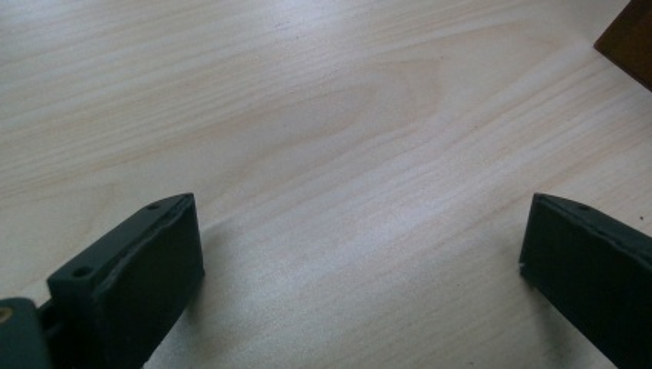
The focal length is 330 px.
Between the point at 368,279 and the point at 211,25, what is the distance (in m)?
0.126

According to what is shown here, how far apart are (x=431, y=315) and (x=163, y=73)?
5.16 inches

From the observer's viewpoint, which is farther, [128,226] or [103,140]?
[103,140]

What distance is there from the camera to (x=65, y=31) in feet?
0.474

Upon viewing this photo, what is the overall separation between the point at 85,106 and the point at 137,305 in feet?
0.323

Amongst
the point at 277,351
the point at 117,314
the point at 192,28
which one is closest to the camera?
the point at 117,314

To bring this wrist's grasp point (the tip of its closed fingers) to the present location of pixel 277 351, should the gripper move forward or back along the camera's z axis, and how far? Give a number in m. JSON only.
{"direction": "back", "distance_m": 0.026}

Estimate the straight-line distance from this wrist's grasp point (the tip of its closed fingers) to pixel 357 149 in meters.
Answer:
0.020

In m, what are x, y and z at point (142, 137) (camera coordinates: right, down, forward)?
(-0.066, -0.017, 0.119)

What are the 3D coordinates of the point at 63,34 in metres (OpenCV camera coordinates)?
(-0.114, -0.065, 0.143)

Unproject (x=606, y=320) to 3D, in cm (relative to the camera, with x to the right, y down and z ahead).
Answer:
(5.2, 2.5, 6.1)

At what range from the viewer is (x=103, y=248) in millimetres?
64

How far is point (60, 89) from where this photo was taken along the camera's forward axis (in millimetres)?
129

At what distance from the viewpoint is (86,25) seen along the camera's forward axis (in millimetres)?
146

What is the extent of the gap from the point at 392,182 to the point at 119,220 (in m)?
0.088

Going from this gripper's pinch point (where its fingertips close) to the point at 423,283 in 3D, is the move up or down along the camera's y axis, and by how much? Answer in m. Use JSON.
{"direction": "down", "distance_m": 0.021}

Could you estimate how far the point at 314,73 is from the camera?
13.3 cm

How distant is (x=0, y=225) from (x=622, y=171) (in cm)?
20.2

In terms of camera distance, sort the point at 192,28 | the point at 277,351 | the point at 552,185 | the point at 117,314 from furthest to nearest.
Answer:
the point at 192,28, the point at 552,185, the point at 277,351, the point at 117,314

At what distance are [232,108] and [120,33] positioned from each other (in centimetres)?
6.8

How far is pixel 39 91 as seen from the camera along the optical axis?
129 mm

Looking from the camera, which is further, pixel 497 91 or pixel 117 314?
pixel 497 91

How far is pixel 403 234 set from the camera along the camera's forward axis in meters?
0.102

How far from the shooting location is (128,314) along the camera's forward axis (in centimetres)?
6.1

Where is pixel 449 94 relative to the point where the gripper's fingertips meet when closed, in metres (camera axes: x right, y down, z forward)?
(0.038, -0.042, 0.014)

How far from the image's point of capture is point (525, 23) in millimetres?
145

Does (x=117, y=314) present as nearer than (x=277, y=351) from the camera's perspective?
Yes
